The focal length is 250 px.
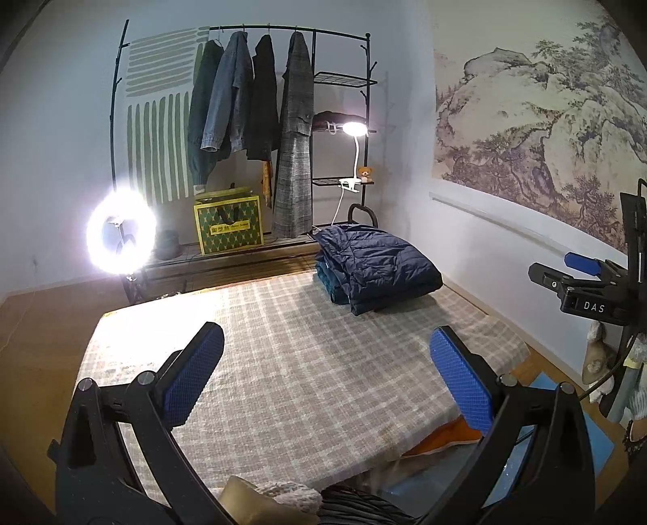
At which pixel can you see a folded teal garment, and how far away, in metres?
(330, 278), 0.737 metres

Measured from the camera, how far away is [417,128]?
1.35 metres

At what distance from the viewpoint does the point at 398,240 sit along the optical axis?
0.80m

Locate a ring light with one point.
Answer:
(121, 234)

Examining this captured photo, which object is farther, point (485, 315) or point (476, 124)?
point (476, 124)

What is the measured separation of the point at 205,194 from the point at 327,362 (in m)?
1.05

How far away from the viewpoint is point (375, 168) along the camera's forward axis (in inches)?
71.69

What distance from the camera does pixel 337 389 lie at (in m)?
0.45

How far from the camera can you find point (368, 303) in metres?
0.62

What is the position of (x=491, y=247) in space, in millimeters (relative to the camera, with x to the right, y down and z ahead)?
(881, -65, 1063)

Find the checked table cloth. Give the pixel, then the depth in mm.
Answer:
[283, 364], 513 mm

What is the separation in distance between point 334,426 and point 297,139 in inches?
41.68

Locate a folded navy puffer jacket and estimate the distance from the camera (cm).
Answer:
(380, 266), 65.1 cm

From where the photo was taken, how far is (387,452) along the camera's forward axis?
0.33 meters

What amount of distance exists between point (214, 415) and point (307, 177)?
109.7 cm

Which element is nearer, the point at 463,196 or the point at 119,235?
the point at 119,235

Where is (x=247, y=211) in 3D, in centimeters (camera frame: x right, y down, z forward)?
(-35.8, -24.5, 120.0)

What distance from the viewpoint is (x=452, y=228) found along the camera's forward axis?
51.70 inches

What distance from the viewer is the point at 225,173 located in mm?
1252

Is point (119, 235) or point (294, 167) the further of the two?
point (294, 167)

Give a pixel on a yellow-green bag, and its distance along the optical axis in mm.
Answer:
(229, 226), 1190 mm

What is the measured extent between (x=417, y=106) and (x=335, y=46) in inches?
25.04

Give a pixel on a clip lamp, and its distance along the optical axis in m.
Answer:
(355, 129), 1.033 m
